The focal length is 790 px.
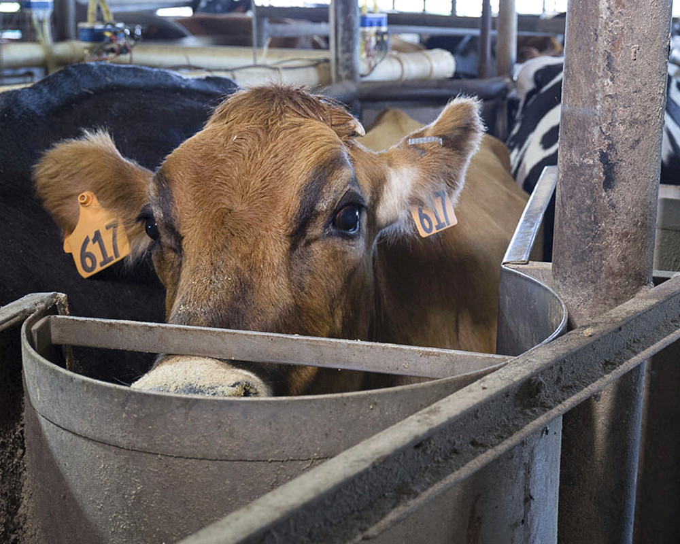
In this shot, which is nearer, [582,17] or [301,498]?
[301,498]

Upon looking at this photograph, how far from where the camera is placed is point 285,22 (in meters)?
10.5

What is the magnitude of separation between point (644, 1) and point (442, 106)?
459cm

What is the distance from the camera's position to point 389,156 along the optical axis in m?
2.33

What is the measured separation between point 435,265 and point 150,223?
3.73 ft

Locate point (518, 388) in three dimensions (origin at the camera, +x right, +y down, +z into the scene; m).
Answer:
(0.22, 0.15, 0.99)

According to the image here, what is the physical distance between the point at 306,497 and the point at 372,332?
1.60m

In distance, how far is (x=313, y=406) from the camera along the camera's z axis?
3.14ft

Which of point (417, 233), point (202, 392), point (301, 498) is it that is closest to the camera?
point (301, 498)

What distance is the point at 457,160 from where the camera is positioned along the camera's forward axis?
7.83 ft

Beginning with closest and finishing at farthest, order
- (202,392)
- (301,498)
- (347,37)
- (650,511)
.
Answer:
(301,498), (202,392), (650,511), (347,37)

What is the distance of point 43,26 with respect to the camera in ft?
18.5

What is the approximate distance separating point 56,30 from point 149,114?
3.44 metres

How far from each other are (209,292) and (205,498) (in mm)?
705

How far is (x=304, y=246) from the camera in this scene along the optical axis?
1.87m

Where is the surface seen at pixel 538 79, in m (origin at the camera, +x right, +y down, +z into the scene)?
(1.37, -1.32, 5.41)

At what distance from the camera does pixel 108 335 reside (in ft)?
4.36

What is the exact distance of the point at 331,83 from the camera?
17.2ft

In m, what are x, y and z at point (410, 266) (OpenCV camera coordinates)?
(0.25, -0.02, 2.75)

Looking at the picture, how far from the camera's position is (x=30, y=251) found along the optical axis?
261 cm

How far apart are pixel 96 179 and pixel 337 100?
79cm

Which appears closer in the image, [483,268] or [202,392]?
[202,392]

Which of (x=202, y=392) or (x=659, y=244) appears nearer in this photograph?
(x=202, y=392)
